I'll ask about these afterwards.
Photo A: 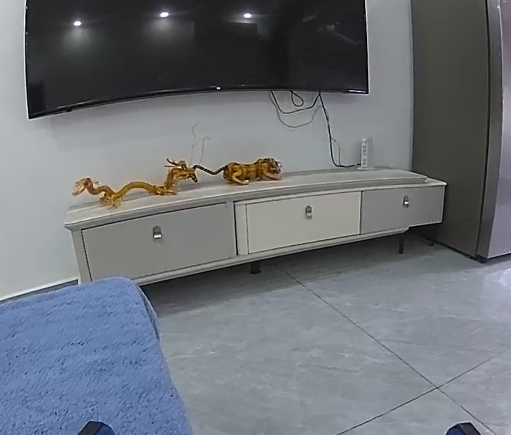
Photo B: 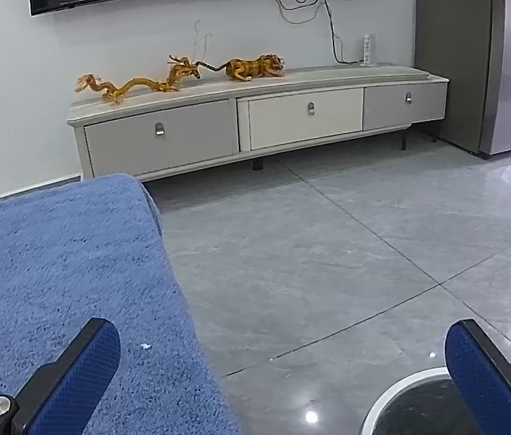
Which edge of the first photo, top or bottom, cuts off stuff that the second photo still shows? bottom
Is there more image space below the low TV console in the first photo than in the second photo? no
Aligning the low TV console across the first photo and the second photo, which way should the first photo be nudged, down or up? up
